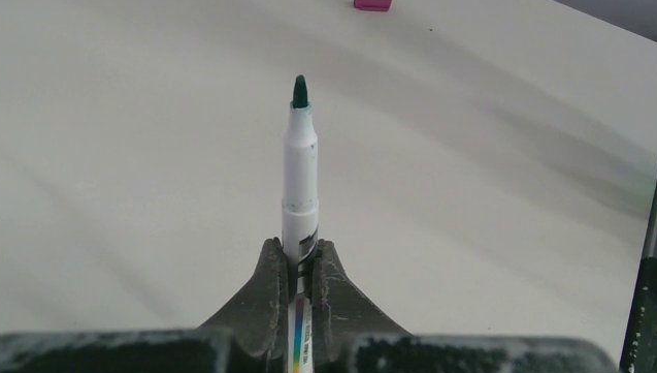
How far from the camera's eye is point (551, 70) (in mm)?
470

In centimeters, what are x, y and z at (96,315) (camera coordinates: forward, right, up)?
(26.3, -14.3, -7.9)

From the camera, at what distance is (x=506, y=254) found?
33.1 centimetres

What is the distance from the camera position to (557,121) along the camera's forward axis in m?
0.43

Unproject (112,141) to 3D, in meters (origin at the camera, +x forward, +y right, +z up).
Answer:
(0.341, -0.170, 0.036)

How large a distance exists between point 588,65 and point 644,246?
0.22 metres

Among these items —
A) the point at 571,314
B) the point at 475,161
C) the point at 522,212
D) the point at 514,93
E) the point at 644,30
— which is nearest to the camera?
the point at 571,314

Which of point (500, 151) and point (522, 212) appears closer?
point (522, 212)

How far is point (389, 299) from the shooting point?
29.7 centimetres

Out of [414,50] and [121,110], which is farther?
[414,50]

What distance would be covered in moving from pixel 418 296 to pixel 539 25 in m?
0.38

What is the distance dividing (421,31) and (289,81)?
0.17 m

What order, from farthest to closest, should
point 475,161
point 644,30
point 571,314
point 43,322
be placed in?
point 644,30 → point 475,161 → point 571,314 → point 43,322

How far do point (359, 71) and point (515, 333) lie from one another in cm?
26.3

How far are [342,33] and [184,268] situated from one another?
0.960 ft

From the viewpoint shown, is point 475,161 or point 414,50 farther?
point 414,50

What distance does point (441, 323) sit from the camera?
0.961 ft

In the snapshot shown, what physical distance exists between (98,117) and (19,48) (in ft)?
0.39

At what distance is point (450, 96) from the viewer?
1.398 ft

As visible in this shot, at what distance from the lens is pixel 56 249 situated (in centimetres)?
28.3

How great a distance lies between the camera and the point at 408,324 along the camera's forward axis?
289mm

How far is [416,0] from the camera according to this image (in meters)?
0.51

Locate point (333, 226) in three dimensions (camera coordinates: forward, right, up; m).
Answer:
(0.324, 0.003, -0.029)
